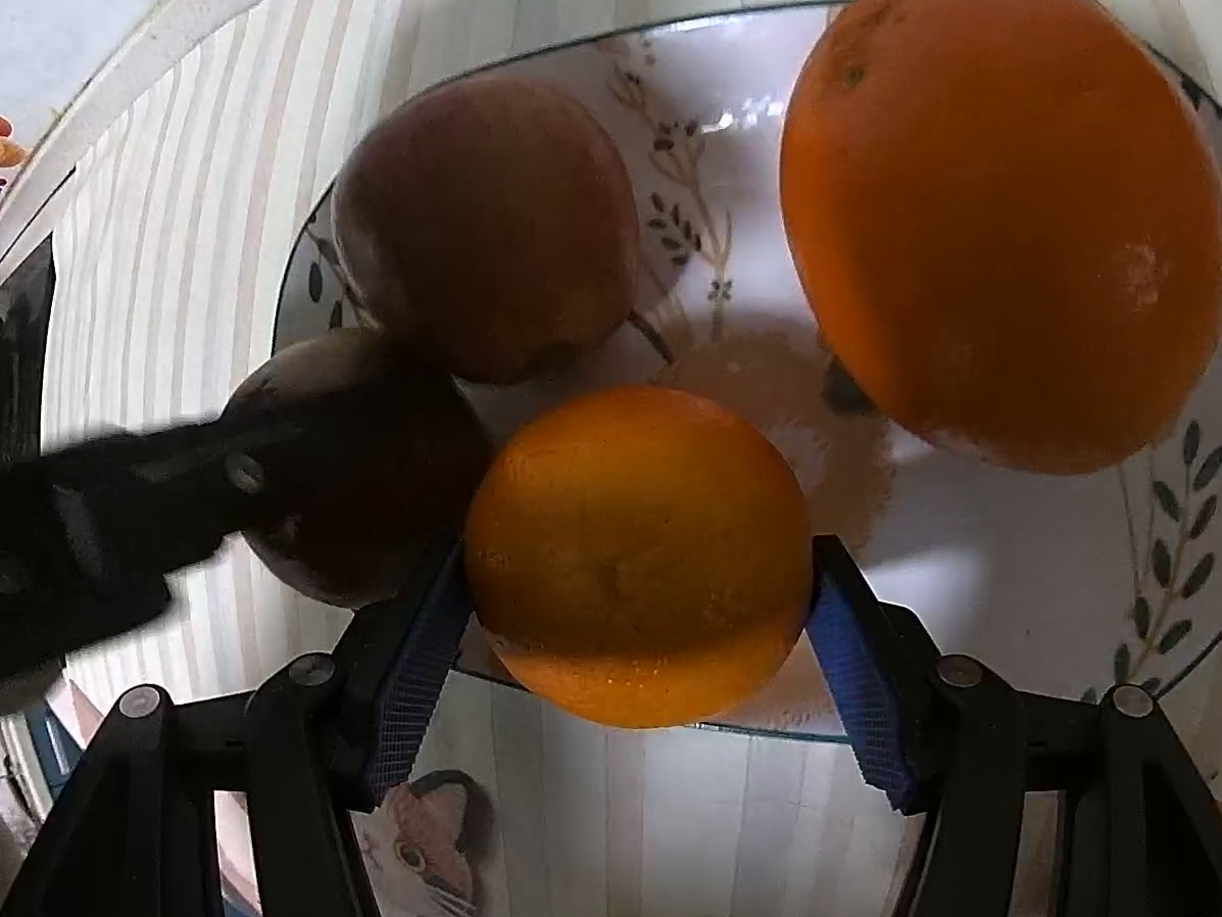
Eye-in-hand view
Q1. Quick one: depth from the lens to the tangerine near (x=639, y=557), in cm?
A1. roughly 9.1 cm

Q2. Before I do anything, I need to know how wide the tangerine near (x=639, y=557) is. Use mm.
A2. roughly 57 mm

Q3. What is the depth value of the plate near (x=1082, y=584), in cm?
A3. roughly 10.6 cm

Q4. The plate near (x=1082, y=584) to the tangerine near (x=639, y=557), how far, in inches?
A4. roughly 3.9 in

